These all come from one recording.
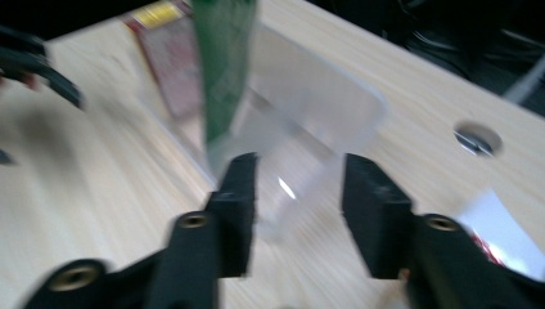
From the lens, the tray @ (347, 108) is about 26.3 cm away.
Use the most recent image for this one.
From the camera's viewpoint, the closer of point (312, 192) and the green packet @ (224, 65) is the green packet @ (224, 65).
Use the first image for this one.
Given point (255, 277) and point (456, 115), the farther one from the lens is point (456, 115).
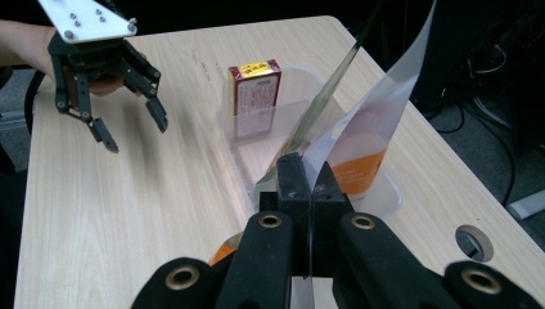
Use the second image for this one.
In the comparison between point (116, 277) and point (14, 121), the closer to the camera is point (116, 277).
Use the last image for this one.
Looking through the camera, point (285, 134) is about 44.0 cm away.
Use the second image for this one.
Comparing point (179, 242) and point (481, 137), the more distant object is point (481, 137).
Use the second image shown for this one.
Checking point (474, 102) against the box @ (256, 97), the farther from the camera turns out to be point (474, 102).
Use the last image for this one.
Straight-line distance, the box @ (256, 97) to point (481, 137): 156.5 cm.
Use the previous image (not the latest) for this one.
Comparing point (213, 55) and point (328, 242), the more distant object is point (328, 242).
